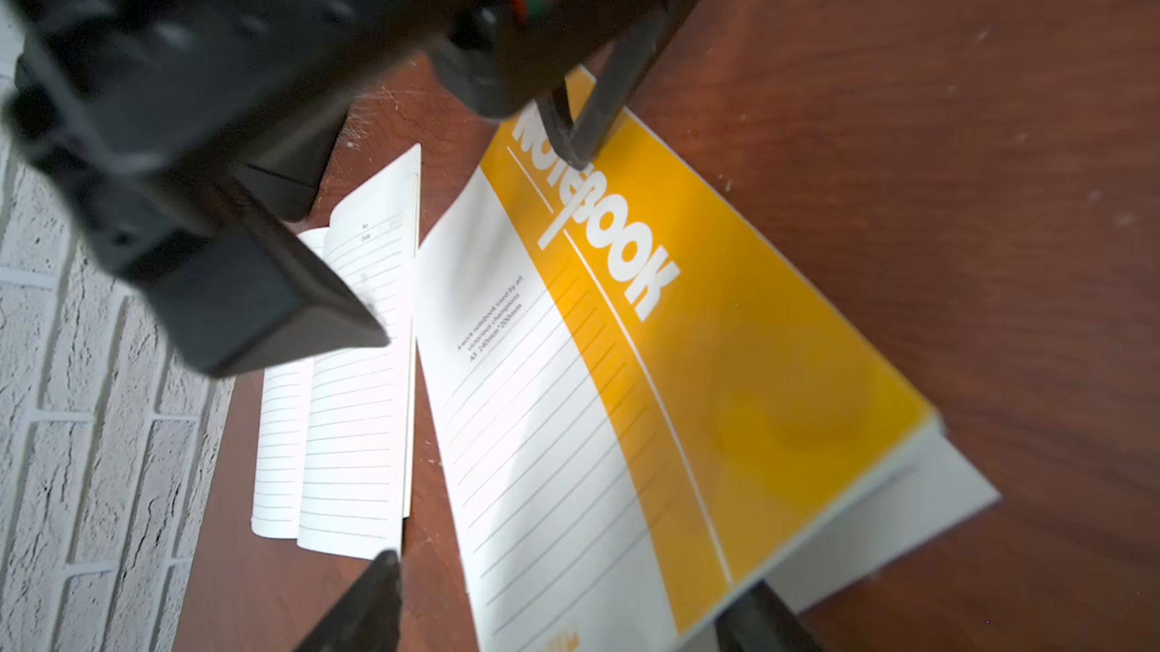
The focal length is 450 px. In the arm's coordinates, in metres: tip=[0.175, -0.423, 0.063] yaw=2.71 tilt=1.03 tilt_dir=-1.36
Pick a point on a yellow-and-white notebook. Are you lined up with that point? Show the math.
Yellow-and-white notebook: pixel (689, 441)
Where the gripper would land if lowered vertically: (674, 535)
Error right in the picture: about 0.006 m
Error up in the picture: about 0.023 m
Picture right, in the arm's axes = (cos(yaw), sin(yaw)) = (cos(2.71), sin(2.71)) = (-0.908, 0.418)
Picture up, in the arm's axes = (-sin(yaw), cos(yaw)) = (-0.418, -0.908)
Move = error right * picture right + error up * picture up = 0.006 * (-0.908, 0.418) + 0.023 * (-0.418, -0.908) = (-0.015, -0.018) m
Goal = tip + move = (0.175, -0.423) + (-0.015, -0.018) = (0.160, -0.441) m
Distance to move = sqrt((-0.015)^2 + (-0.018)^2) = 0.023 m
Lined up (within 0.02 m)? 0.023 >= 0.02, so no
